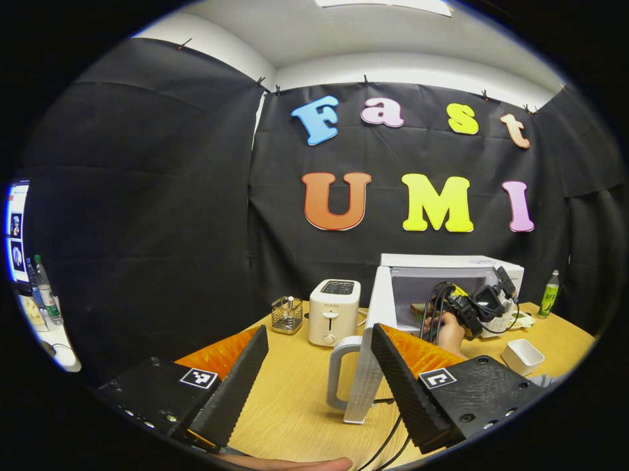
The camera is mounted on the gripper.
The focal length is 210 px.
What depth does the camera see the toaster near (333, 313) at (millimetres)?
441 mm or so.
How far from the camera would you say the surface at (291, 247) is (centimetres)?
About 91.2 cm from the camera.
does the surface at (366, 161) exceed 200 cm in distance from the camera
no
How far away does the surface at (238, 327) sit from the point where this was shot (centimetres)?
Roughly 84.9 cm.
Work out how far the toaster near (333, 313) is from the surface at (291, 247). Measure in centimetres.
I'd say 51.1 cm.
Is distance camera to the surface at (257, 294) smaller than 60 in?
yes
